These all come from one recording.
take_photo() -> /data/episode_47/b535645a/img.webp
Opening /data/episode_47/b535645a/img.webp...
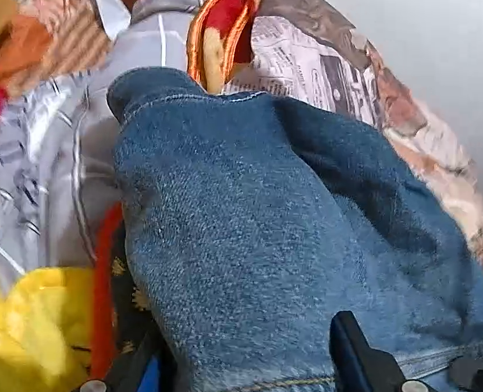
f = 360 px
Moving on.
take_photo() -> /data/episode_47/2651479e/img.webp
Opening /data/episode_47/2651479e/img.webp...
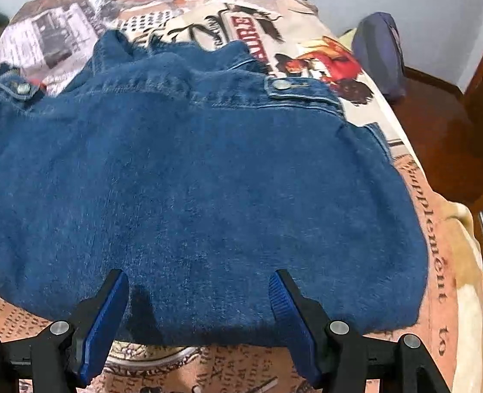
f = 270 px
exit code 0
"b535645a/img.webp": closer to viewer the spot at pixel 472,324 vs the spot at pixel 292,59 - the spot at pixel 472,324
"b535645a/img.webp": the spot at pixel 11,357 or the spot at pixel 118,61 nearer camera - the spot at pixel 11,357
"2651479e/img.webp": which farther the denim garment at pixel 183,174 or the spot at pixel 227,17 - the spot at pixel 227,17
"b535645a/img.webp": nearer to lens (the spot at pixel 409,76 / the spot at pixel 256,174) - the spot at pixel 256,174
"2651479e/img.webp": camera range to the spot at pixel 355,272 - 153 mm
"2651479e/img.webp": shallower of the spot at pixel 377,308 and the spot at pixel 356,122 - the spot at pixel 377,308
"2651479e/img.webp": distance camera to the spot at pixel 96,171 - 162 mm
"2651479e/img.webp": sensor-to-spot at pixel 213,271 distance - 146 mm
